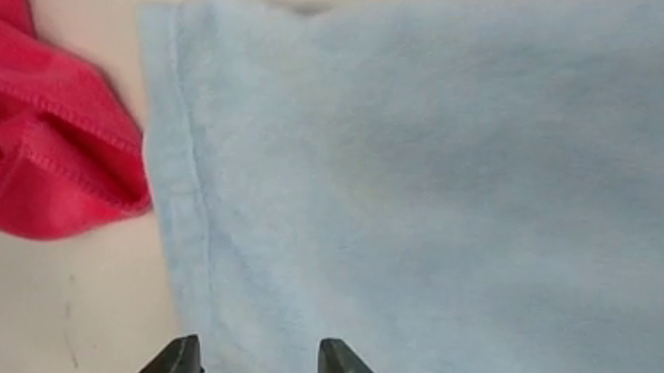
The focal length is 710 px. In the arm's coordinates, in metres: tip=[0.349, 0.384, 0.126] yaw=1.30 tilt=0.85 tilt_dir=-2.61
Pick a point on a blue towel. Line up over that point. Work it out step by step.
Blue towel: at (545, 204)
Where the gripper would land: (471, 241)
Gap right in the image ≈ 0.021 m
Gap up in the image ≈ 0.016 m
Image right, in the arm's axes = (cos(yaw), sin(yaw)) = (cos(1.30), sin(1.30)) = (0.267, 0.964)
Image up, in the arm's axes = (-sin(yaw), cos(yaw)) = (-0.964, 0.267)
Move = gap right × image right + gap up × image up = 0.021 × (0.267, 0.964) + 0.016 × (-0.964, 0.267) = (-0.010, 0.025) m
Target = tip + move = (0.349, 0.384) + (-0.010, 0.025) = (0.339, 0.409) m
Length of the move = √((-0.010)² + 0.025²) = 0.027 m
Lined up to begin with (within 0.02 m)? 0.027 ≥ 0.02, so no
